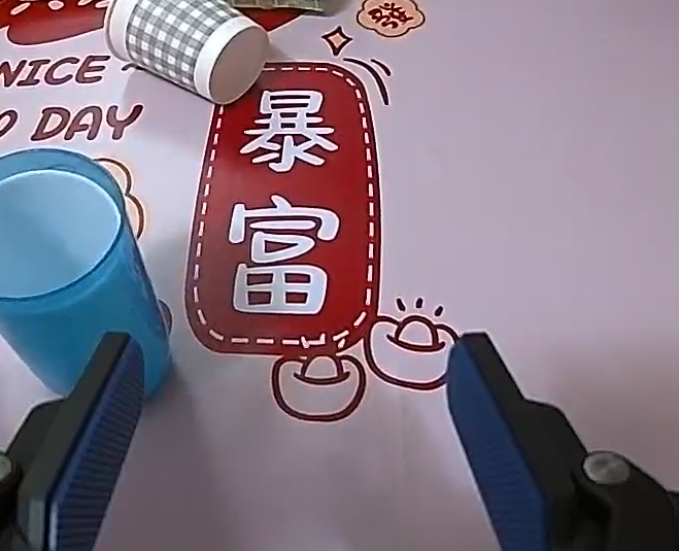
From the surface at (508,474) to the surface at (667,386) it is 22.1 cm.
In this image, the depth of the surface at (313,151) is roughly 35.2 cm.
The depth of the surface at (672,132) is 36.8 cm.
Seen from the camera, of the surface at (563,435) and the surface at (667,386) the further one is the surface at (667,386).
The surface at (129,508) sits 23.6 cm from the camera.
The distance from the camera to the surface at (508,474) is 9.2 cm.
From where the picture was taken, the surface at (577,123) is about 37.0 cm away.
